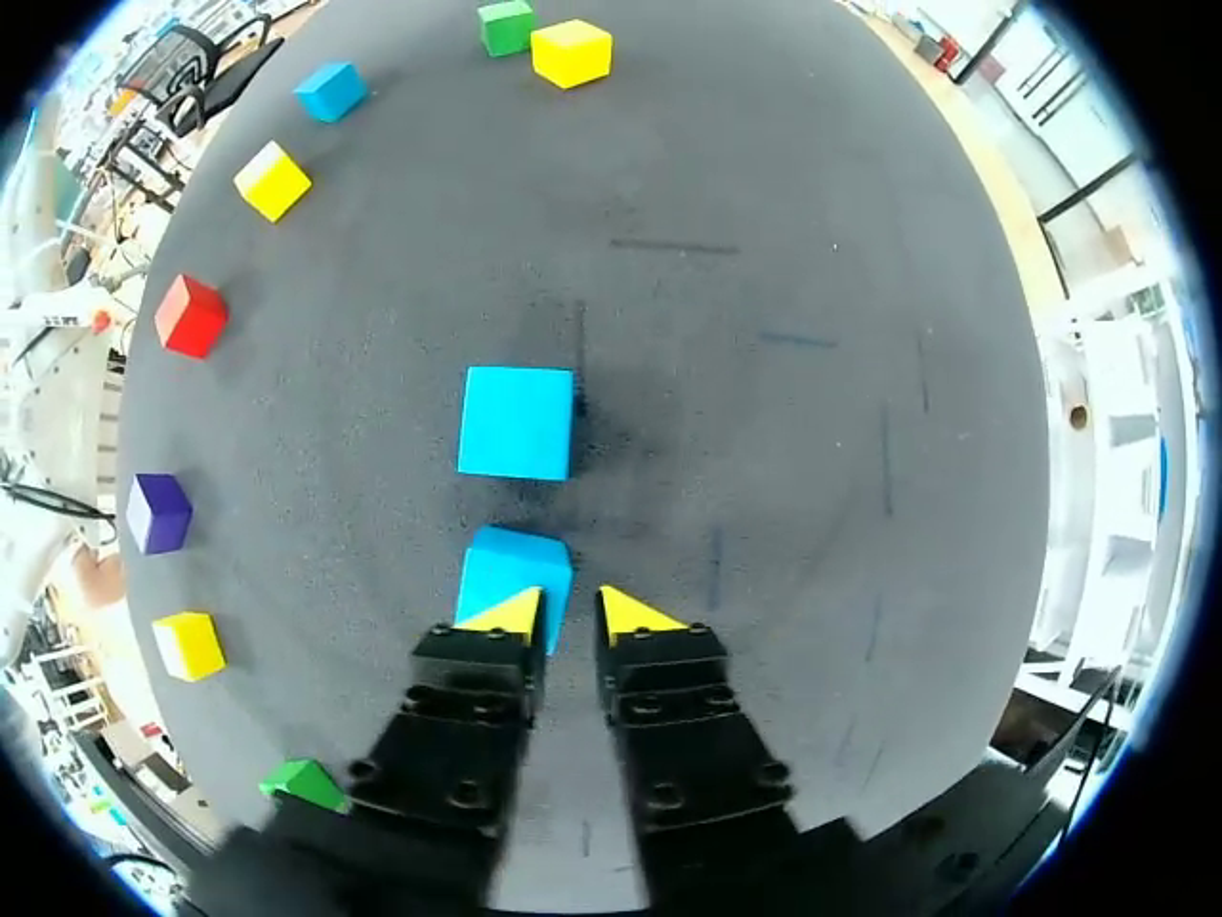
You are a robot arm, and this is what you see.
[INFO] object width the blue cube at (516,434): 2.9 cm.
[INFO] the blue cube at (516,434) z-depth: 10.7 cm.
